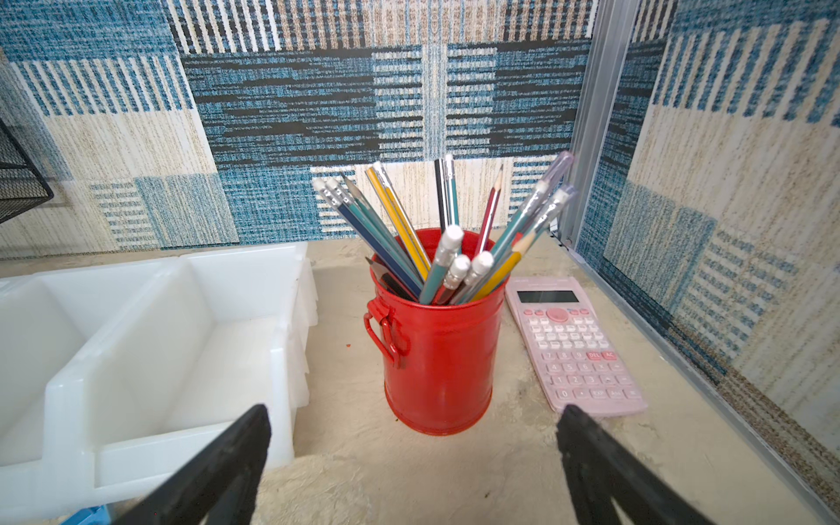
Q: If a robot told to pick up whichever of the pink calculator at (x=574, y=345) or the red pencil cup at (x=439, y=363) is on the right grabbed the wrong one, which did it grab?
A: The red pencil cup
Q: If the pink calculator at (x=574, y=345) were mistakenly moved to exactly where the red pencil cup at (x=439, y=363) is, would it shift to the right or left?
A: Left
